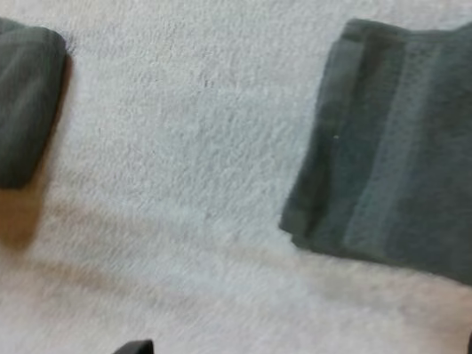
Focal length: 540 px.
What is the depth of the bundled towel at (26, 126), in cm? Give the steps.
True size ≈ 13.6 cm
Edges: (26, 26), (26, 183)
Size in pixels = 183 - 26 = 157 px
Depth = focal length × true size / size in pixels = 540 × 13.6 / 157 = 46.8 cm
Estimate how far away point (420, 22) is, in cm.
34.1
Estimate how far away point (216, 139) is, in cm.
39.5
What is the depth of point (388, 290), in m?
0.326
